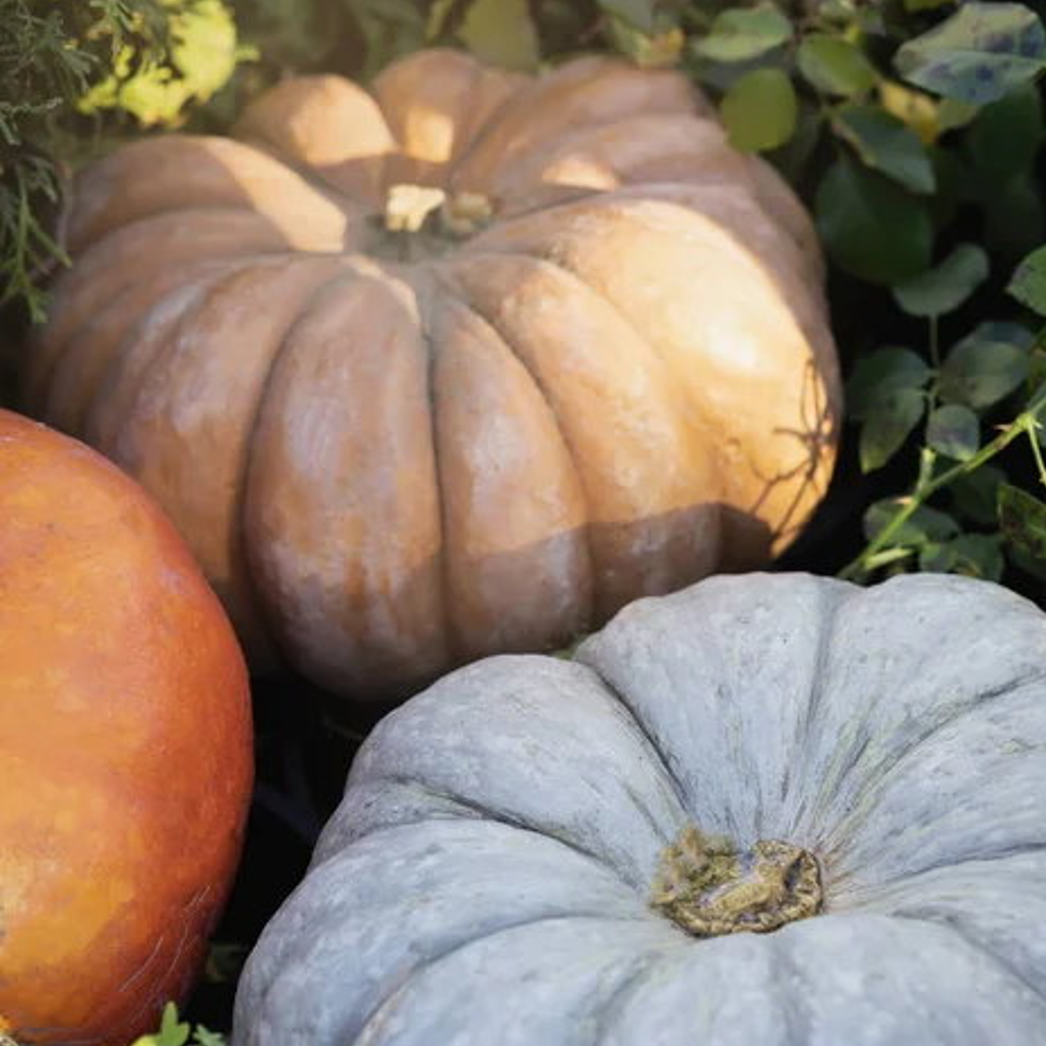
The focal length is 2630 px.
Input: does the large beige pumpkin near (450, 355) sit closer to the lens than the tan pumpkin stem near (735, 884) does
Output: Nope.
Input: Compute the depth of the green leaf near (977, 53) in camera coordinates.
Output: Roughly 0.960 m.
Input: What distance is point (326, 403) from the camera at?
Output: Roughly 0.946 m.
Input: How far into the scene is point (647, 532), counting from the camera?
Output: Roughly 0.976 m.
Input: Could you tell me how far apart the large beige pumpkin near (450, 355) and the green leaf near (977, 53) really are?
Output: Roughly 0.221 m.
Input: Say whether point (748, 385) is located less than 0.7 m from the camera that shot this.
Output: Nope.
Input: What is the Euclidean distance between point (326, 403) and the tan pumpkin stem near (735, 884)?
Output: Roughly 0.256 m.
